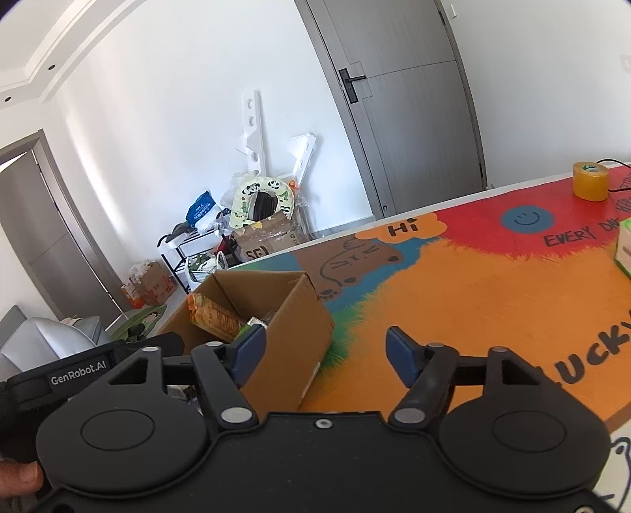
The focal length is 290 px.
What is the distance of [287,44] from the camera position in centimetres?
144.4

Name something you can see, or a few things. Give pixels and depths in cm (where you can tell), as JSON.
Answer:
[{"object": "yellow tape roll", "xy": [590, 181]}, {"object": "bright cartoon mat", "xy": [454, 300], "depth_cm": 32.4}]

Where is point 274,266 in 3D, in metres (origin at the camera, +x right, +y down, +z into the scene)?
(-0.095, 0.011, 0.555)

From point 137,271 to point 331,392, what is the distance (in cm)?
257.6

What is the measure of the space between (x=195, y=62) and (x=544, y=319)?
2.158 metres

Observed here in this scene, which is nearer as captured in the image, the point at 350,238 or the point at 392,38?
the point at 350,238

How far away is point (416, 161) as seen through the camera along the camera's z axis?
180.8 centimetres

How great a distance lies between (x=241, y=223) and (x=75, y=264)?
6.162ft

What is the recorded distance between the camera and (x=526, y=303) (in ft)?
0.890

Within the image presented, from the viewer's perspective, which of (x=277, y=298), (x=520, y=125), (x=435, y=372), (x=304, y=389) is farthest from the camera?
(x=520, y=125)

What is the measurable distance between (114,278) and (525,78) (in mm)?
3359

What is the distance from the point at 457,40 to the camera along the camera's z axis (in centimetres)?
129.5

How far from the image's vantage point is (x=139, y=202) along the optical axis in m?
2.073

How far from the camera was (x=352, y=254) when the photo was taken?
1.616 feet

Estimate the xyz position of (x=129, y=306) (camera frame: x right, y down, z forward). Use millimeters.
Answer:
(-1940, 453, 2458)

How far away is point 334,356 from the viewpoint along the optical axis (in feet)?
1.056

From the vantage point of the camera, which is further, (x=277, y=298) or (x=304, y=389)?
(x=277, y=298)

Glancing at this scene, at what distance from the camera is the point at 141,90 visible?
157.3 centimetres
